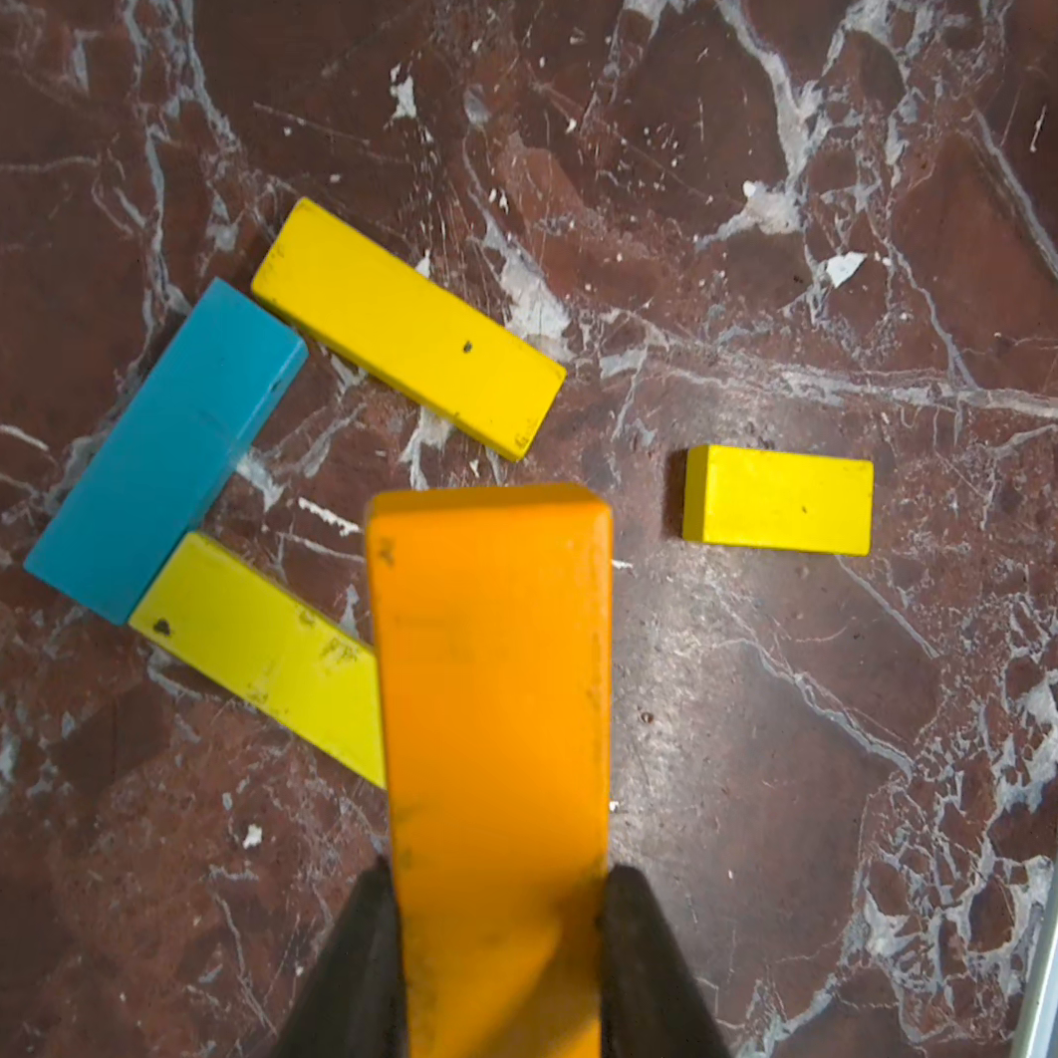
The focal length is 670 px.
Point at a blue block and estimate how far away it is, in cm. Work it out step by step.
Pixel: (166, 454)
Edge pixels: (72, 598), (268, 313)
Span in the image = sqrt((268 - 72)^2 + (598 - 313)^2) = 346 px
True span: about 9.0 cm
Distance from the camera = focal length * true span / span in the image = 670 * 9.0 / 346 = 17.4 cm
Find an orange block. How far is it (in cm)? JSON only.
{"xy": [495, 673], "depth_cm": 7.8}
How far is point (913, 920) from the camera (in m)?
0.24
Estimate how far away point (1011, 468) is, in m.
0.25
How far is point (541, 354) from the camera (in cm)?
21.9
